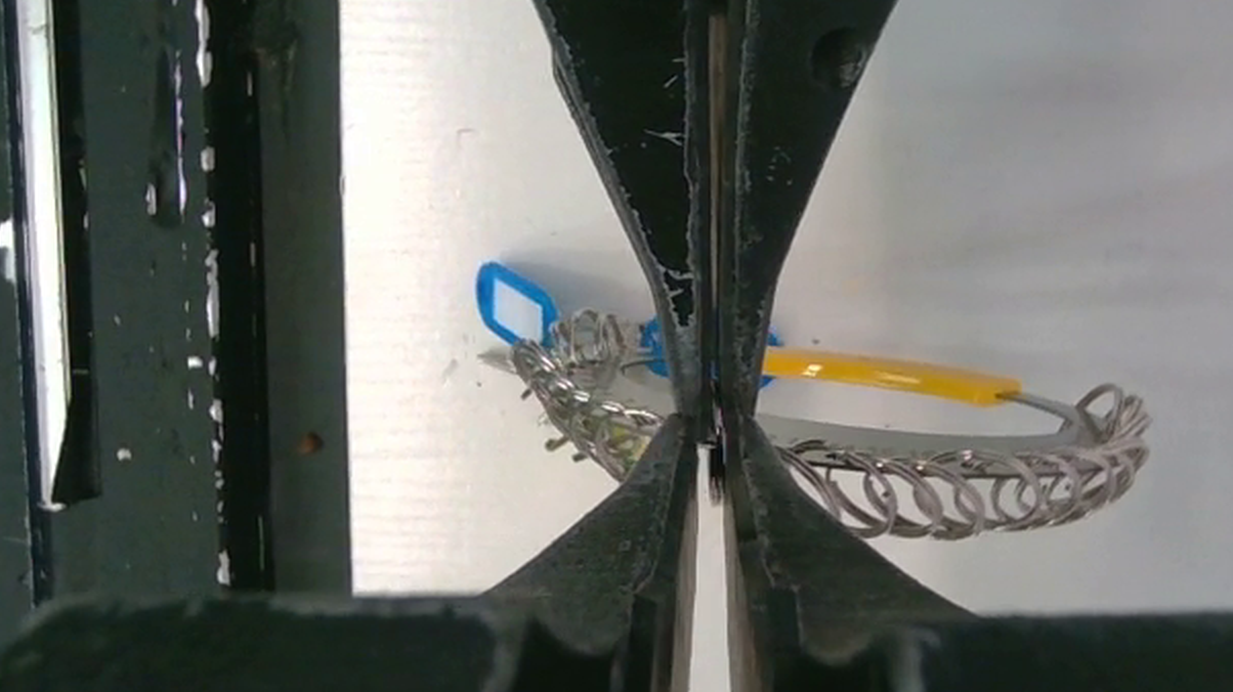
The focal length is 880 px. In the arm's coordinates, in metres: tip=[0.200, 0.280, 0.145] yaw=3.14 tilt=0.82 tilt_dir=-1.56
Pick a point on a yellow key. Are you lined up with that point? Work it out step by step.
Yellow key: pixel (816, 365)
Going straight down, the gripper lands at: (714, 352)
Gap right in the picture ≈ 0.033 m
Gap up in the picture ≈ -0.004 m
Picture right, in the arm's axes = (cos(yaw), sin(yaw)) = (cos(3.14), sin(3.14)) = (-1.000, 0.002)
Picture up, in the arm's axes = (-sin(yaw), cos(yaw)) = (-0.002, -1.000)
Move = gap right · picture right + gap up · picture up = 0.033 · (-1.000, 0.002) + (-0.004) · (-0.002, -1.000) = (-0.033, 0.004) m
Goal = tip + move = (0.200, 0.280) + (-0.033, 0.004) = (0.167, 0.284) m
Length of the move = √((-0.033)² + 0.004²) = 0.033 m
Lined up (within 0.02 m)? 0.033 ≥ 0.02, so no
